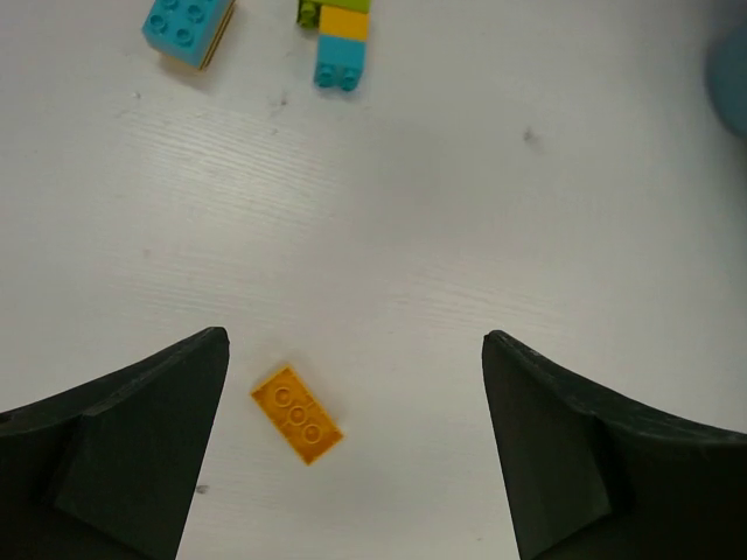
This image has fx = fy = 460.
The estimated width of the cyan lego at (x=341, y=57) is 3.0 cm.
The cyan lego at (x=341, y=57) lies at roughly 29.6 cm from the camera.
